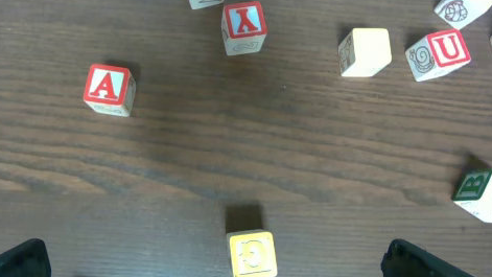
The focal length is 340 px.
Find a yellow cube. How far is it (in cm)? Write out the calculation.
Pixel: (251, 243)
Edges: (231, 258), (273, 252)
Size in the image = √((273 - 231)² + (258 - 252)²) = 42 px
True size ≈ 2.9 cm
Distance = focal length · true size / size in the image = 340 · 2.9 / 42 = 23.5 cm
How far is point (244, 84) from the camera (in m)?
0.29
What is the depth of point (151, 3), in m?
0.30
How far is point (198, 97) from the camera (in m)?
0.28
